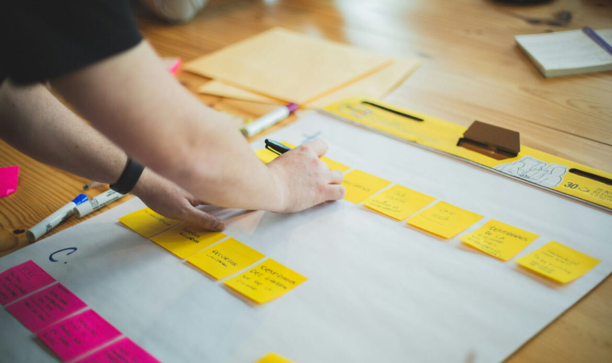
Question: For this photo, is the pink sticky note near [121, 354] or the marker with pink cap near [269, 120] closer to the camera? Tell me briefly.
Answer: Should be the pink sticky note.

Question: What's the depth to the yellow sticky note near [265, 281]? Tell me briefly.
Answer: Estimated at 60.7 centimeters.

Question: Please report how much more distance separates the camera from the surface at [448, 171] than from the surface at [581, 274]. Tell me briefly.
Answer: 17.4 centimeters.

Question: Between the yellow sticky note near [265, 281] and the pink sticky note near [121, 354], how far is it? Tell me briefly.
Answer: Around 16.3 centimeters.

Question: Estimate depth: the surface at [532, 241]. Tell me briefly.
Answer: Roughly 62.4 centimeters.

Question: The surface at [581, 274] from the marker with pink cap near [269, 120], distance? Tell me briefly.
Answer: Roughly 51.4 centimeters.

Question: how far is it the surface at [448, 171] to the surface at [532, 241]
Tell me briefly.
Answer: Approximately 16.5 centimeters.

